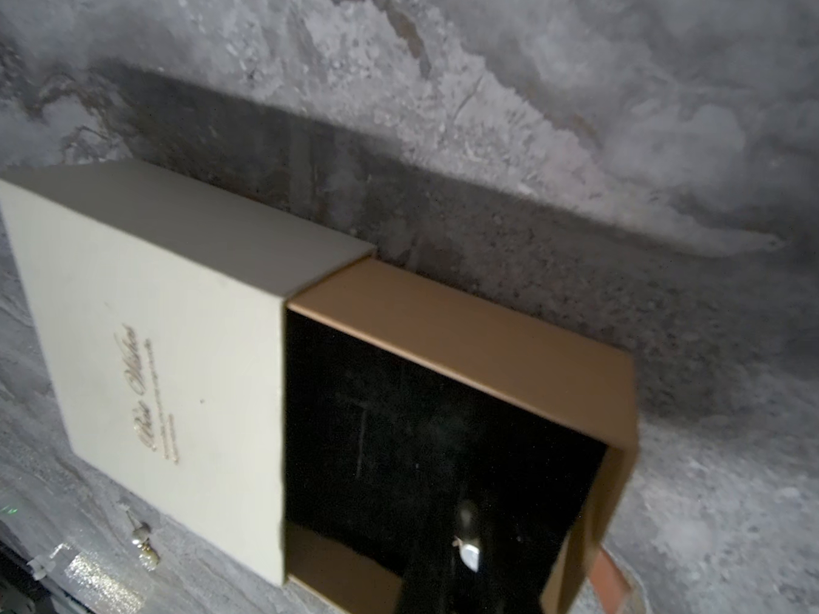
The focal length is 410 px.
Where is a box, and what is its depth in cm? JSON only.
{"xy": [247, 352], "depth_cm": 9.0}
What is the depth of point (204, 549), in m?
0.212
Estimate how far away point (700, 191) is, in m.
0.080
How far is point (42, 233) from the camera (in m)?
0.104
